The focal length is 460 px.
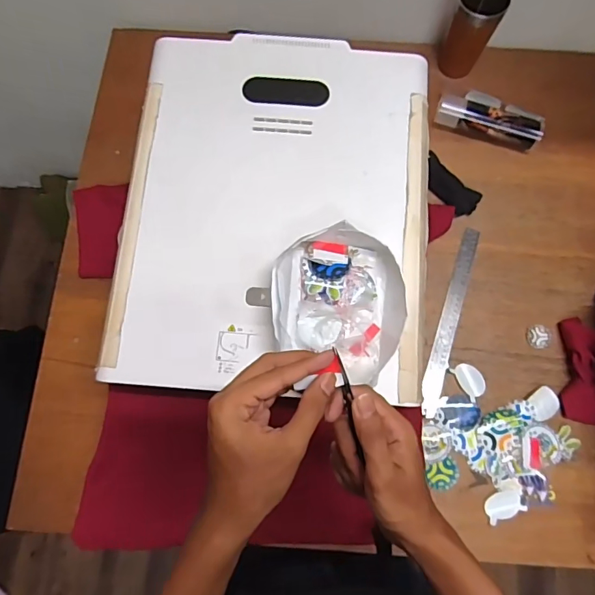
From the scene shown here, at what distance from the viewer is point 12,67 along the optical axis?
74.89 inches

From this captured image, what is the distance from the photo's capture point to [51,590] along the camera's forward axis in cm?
133.2

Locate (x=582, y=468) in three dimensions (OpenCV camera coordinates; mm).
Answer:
(428, 257, 685)

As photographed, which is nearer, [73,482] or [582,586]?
[73,482]

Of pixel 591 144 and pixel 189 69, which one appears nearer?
pixel 189 69

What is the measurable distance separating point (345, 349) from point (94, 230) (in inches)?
19.59

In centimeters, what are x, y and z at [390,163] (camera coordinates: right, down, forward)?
(12.8, -18.5, 62.7)

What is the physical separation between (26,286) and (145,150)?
133.9cm

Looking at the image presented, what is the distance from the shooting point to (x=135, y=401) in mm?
642

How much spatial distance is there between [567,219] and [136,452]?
2.595 feet

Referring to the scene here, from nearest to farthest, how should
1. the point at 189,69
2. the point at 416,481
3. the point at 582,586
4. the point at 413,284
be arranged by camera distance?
1. the point at 416,481
2. the point at 413,284
3. the point at 189,69
4. the point at 582,586

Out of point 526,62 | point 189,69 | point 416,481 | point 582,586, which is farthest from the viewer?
point 582,586

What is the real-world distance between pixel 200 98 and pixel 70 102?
5.865ft

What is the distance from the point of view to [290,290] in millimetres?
570

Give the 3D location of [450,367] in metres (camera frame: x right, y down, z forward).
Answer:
(0.243, 0.111, 0.727)

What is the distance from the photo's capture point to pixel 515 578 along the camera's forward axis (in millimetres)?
1355

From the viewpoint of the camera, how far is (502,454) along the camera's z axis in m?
0.686

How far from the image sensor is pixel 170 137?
634mm

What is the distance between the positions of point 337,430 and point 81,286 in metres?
0.562

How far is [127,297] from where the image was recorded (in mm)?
583

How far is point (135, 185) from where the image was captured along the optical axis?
2.038ft

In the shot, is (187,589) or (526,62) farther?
(526,62)

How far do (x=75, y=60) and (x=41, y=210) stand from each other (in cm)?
90.9
